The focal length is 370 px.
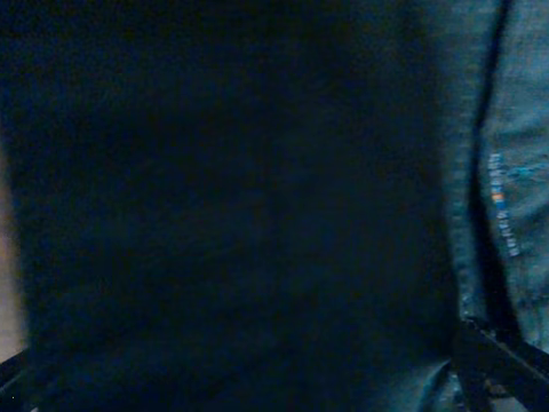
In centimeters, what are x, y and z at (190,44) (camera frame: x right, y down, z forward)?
(-2.0, -3.9, 9.0)

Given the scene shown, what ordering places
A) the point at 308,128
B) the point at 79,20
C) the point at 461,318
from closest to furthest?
the point at 79,20, the point at 308,128, the point at 461,318

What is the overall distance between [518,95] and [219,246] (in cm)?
11.1

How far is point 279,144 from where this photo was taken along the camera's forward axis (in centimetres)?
10.1

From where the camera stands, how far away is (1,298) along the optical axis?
9.1 centimetres

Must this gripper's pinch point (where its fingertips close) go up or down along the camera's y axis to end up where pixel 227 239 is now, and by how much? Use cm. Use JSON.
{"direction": "up", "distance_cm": 2.5}

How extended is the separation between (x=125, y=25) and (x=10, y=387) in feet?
0.250

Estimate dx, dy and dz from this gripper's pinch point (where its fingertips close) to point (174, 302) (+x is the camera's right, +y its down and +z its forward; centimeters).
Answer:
(-2.8, -0.8, 0.6)

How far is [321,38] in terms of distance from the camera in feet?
0.323

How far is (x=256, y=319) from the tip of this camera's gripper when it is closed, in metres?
0.014

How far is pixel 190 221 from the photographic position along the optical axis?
99 millimetres

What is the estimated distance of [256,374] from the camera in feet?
0.362

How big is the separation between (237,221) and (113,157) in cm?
3.5

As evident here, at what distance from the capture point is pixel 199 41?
0.296 feet

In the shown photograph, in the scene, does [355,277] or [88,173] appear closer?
[88,173]

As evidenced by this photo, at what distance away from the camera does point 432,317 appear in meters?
0.124

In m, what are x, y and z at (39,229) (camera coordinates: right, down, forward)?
(-0.056, 0.006, 0.089)

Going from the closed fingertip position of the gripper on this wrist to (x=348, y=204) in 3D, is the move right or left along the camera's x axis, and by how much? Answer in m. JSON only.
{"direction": "right", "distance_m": 0.022}

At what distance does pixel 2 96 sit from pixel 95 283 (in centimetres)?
4.7

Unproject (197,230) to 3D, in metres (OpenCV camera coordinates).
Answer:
(-0.021, 0.007, 0.099)

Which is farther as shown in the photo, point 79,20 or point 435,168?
point 435,168

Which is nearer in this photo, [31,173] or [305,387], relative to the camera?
[31,173]

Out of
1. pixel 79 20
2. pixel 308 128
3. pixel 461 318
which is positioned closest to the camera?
pixel 79 20

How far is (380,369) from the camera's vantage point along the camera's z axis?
118mm

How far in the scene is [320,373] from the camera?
114mm

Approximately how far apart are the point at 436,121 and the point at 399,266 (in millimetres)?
47

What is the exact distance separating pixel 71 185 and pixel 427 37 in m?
0.105
